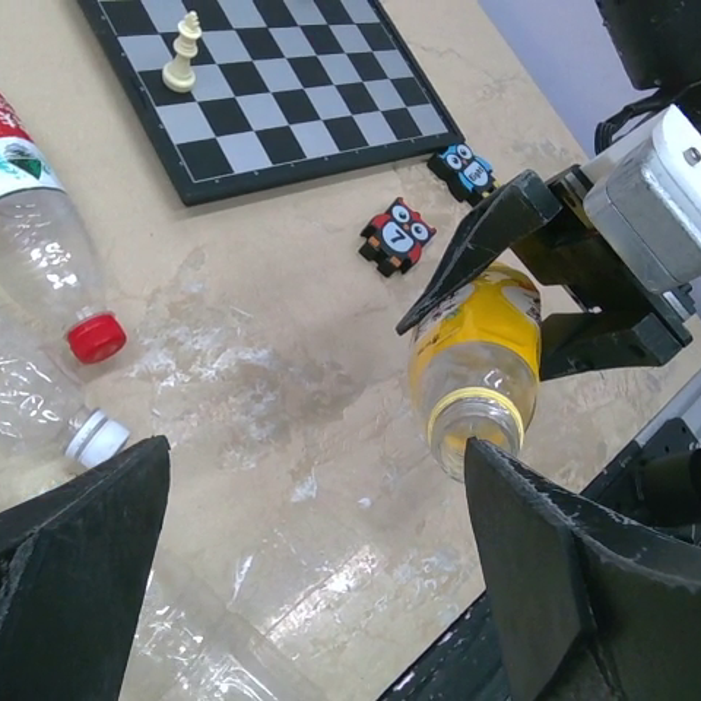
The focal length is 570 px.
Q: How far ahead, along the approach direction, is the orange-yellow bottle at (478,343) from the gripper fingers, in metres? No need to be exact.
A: I'd say 0.06 m.
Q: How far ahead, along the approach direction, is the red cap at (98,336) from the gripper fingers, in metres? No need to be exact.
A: I'd say 0.15 m.
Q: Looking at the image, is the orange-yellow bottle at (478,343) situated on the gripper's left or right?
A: Right, as far as I can tell.
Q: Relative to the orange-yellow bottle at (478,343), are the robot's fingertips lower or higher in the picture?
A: The robot's fingertips are lower in the picture.
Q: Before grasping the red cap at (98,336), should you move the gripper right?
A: nope
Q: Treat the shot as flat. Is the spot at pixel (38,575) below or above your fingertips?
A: In the shot, the spot at pixel (38,575) is below the fingertips.
